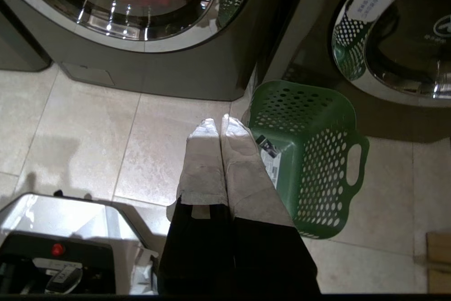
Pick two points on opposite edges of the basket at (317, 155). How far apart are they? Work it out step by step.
Real size ≈ 37.3 cm
Edge pixels: (283, 80), (346, 218)
Size in pixels = √((346 - 283)² + (218 - 80)²) = 152 px
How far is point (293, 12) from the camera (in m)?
0.614
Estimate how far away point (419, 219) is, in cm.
96.9
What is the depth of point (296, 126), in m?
0.969
